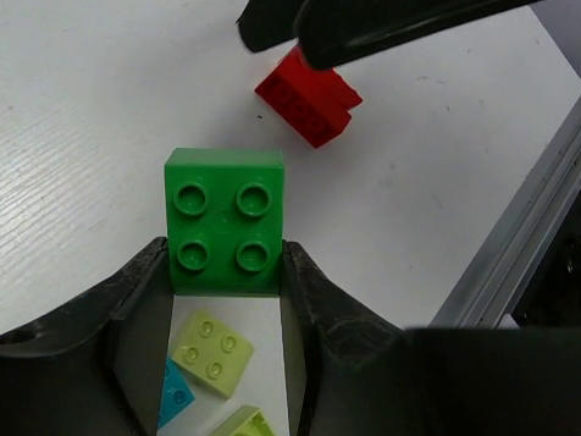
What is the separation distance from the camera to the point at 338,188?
14.30 inches

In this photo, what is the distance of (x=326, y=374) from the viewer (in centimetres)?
6.2

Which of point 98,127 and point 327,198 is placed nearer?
point 98,127

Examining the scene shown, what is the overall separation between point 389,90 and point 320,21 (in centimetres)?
32.9

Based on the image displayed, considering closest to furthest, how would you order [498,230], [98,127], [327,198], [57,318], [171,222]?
1. [57,318]
2. [171,222]
3. [98,127]
4. [327,198]
5. [498,230]

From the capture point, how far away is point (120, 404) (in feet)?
0.275

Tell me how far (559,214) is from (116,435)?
19.65 inches

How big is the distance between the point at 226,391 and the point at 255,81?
0.211 metres

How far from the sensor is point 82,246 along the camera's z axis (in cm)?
25.9

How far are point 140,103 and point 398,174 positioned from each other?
8.37 inches

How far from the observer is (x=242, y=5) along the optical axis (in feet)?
1.164

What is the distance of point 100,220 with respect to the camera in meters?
0.267

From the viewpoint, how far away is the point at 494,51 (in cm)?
51.2

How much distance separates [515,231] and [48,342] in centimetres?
45.9

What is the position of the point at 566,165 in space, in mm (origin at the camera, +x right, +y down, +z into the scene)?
(292, -56, 533)

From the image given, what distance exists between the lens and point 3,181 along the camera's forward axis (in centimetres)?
24.4

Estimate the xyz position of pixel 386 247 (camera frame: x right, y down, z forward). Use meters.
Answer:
(0.072, 0.022, 0.374)

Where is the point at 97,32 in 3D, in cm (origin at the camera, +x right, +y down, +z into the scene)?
(-12.3, -11.8, 29.0)

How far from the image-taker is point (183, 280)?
0.134 metres

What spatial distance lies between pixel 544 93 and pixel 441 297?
0.296m

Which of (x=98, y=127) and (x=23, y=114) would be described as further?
(x=98, y=127)

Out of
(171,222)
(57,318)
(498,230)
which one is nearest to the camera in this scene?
(57,318)

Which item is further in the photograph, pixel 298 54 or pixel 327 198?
pixel 327 198
